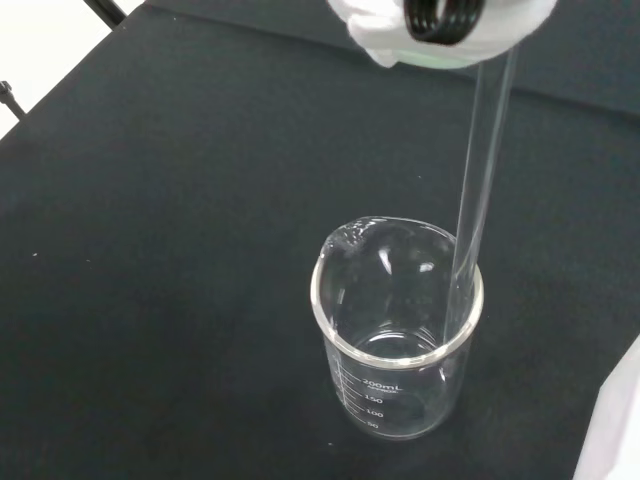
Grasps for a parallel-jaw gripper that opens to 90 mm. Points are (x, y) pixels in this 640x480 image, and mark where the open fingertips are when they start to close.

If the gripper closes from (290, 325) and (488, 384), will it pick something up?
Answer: Yes

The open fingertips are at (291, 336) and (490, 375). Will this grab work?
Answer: Yes

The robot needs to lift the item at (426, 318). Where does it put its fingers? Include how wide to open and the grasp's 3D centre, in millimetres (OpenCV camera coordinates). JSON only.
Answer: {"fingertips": [[292, 317], [502, 321]], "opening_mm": 90, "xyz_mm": [31, 34, 265]}

